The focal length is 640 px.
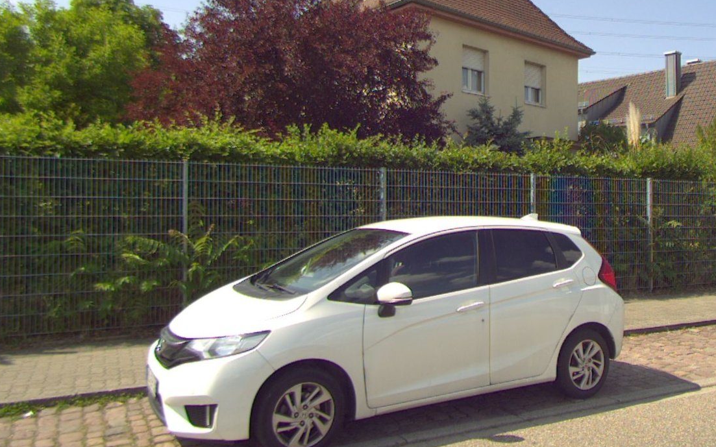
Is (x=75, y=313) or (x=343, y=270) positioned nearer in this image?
(x=343, y=270)

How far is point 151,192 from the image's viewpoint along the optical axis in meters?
8.52

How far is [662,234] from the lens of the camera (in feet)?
36.7

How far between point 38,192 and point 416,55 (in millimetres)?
8461

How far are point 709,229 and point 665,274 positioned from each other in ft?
6.82

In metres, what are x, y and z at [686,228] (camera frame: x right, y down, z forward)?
(6.45, 0.09, 11.76)

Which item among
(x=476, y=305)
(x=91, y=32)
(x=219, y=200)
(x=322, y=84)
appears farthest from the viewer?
(x=91, y=32)

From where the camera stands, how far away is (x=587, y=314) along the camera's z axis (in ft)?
17.5

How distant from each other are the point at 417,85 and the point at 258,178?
7691 millimetres

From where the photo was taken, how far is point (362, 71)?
14116 mm

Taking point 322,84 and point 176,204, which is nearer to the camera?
point 176,204

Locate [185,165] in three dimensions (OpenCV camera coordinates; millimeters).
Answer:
(-2087, -701, 8399)

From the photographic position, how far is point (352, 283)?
4574 mm

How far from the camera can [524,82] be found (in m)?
21.7

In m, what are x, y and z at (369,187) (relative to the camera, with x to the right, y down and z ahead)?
(0.19, -0.50, 9.17)

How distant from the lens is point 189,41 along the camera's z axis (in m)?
13.5

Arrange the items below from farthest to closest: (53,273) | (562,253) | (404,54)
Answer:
1. (404,54)
2. (53,273)
3. (562,253)

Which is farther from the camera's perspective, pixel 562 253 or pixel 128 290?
pixel 128 290

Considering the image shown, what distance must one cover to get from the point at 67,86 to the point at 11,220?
1380cm

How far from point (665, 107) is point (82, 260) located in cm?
3203

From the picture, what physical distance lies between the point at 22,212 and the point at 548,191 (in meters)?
7.34

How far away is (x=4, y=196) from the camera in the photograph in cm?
776

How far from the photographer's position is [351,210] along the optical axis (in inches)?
360
